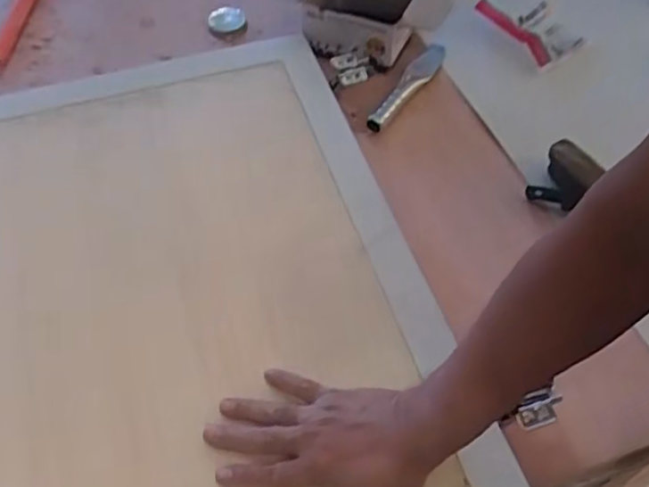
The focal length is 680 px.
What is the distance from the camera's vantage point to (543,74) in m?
0.904

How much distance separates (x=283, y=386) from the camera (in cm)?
58.6

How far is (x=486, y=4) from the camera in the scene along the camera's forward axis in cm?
94.1

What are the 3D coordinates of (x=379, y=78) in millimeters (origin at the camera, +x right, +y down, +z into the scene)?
(70, -211, 870)

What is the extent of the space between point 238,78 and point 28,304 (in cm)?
37.7

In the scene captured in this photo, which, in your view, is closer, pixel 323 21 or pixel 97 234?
pixel 97 234

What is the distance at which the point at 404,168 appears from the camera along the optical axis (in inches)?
32.14

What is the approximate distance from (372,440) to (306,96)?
19.34 inches

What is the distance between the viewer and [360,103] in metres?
0.843

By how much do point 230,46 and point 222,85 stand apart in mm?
96

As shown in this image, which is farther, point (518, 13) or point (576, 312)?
point (518, 13)

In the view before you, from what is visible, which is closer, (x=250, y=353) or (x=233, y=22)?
(x=250, y=353)

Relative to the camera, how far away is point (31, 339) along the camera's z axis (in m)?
0.620

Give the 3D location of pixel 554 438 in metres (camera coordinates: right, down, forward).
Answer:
(0.199, 0.168, 0.585)

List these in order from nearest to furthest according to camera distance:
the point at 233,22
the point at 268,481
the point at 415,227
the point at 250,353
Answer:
the point at 268,481
the point at 250,353
the point at 415,227
the point at 233,22

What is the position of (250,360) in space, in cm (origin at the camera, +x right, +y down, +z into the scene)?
(-7.1, 11.1, 64.5)

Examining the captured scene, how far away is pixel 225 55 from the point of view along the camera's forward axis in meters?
0.893

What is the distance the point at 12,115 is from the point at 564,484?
719mm

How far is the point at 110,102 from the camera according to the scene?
818 millimetres

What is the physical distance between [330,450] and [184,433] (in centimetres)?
13.4

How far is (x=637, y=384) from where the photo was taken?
0.603 meters

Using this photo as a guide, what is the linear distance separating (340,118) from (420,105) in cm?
10.5

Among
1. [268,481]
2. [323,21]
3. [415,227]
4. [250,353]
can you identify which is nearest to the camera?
[268,481]
